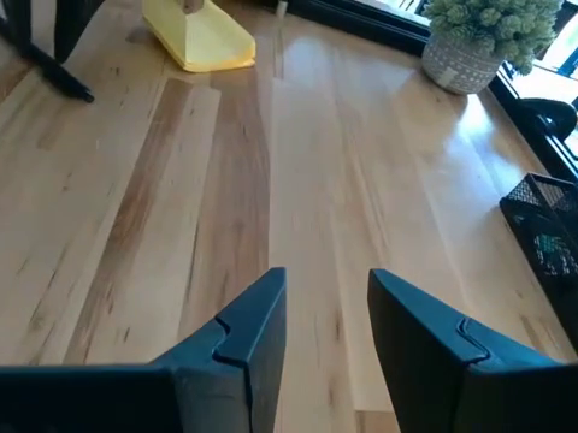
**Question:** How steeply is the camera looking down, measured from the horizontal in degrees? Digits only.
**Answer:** 45

